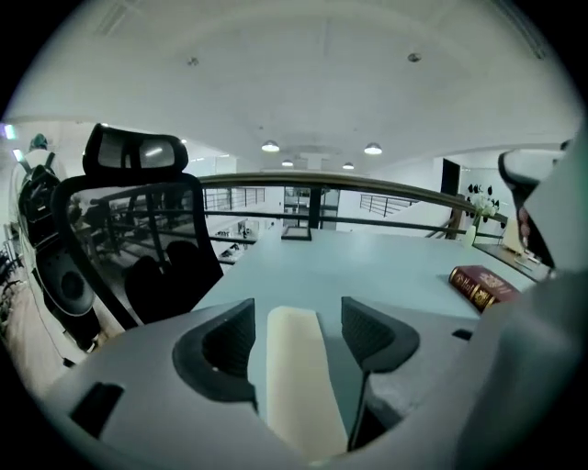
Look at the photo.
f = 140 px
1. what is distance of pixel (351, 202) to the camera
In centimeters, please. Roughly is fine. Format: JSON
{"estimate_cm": 649}
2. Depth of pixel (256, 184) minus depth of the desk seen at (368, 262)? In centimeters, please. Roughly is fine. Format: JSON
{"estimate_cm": 35}
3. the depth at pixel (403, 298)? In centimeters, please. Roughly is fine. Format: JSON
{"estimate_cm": 22}
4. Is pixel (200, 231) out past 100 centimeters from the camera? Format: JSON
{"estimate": false}
